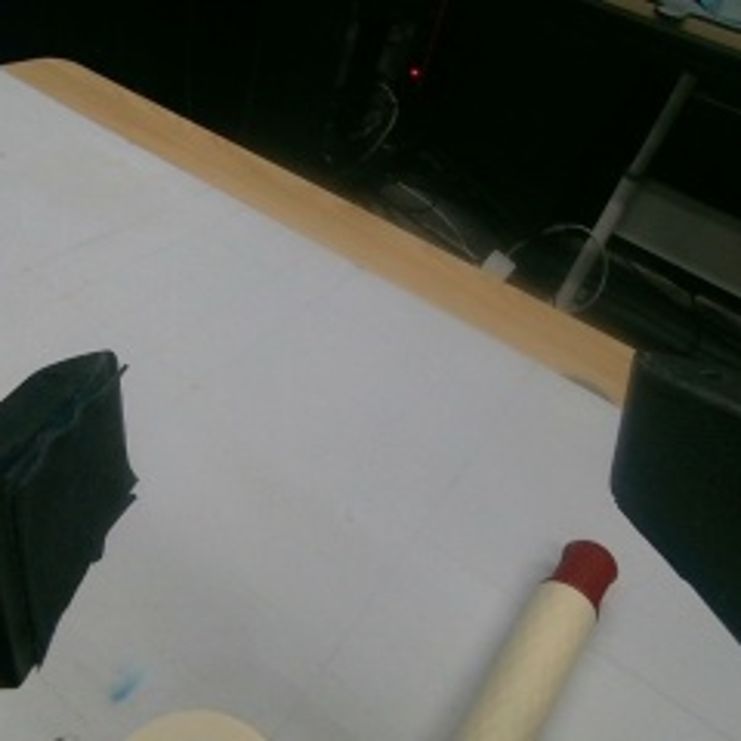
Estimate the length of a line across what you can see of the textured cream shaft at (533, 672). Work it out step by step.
Physical span ~ 2.1 cm
Edges: (502, 655), (559, 686)
Span in the image = sqrt((559 - 502)**2 + (686 - 655)**2) = 65 px
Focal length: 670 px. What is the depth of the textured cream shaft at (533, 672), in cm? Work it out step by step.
Distance from the camera = focal length * physical span / span in the image = 670 * 2.1 / 65 = 21.6 cm
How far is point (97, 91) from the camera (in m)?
0.573
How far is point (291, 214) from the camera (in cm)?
48.4
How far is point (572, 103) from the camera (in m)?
1.589
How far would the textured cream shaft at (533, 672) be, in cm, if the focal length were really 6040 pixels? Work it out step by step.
Distance from the camera = focal length * physical span / span in the image = 6040 * 2.1 / 65 = 195.1 cm
